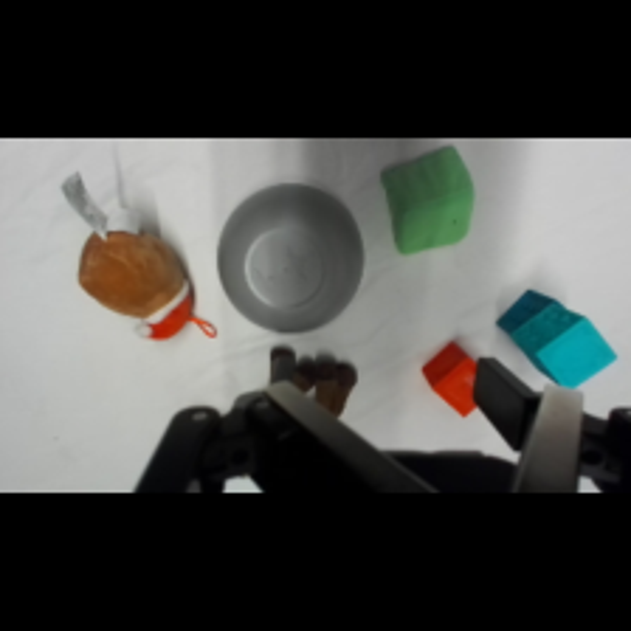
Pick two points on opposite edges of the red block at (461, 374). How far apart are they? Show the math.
Physical size ≈ 5.6 cm
Opposite edges: (441, 395), (475, 361)
Apparent size = √((475 - 441)² + (395 - 361)²) = 48 px
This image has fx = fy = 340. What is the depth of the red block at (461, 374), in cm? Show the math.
Depth = focal length × physical size / apparent size = 340 × 5.6 / 48 = 39.7 cm
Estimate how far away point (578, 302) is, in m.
0.428
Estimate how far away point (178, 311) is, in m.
0.395
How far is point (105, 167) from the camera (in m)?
0.390
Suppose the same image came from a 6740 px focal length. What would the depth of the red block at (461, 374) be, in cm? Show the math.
Depth = focal length × physical size / apparent size = 6740 × 5.6 / 48 = 786.3 cm
